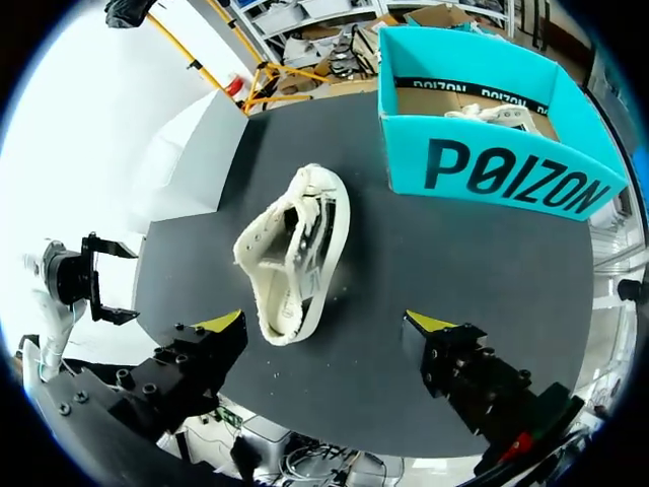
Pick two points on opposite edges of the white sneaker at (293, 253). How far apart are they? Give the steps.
Real size ≈ 13.3 cm
Edge pixels: (240, 236), (335, 267)
Size in pixels = √((335 - 240)² + (267 - 236)²) = 100 px
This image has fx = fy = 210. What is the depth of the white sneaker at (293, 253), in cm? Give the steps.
Depth = focal length · real size / size in pixels = 210 · 13.3 / 100 = 27.9 cm
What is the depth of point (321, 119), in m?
0.406
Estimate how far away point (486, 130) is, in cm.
13.4
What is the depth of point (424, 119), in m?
0.153
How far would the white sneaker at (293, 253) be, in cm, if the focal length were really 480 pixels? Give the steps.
Depth = focal length · real size / size in pixels = 480 · 13.3 / 100 = 63.8 cm
